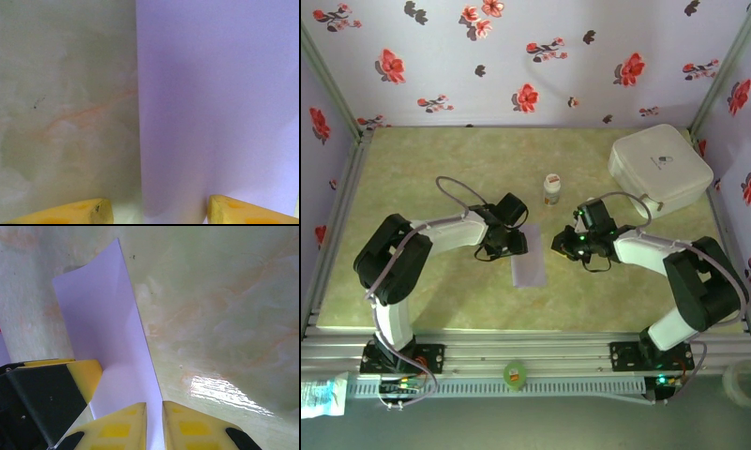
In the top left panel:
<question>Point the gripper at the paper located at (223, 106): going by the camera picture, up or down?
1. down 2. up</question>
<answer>2.</answer>
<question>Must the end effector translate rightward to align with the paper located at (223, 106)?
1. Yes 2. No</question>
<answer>1.</answer>
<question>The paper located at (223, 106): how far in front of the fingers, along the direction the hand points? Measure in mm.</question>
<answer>14 millimeters</answer>
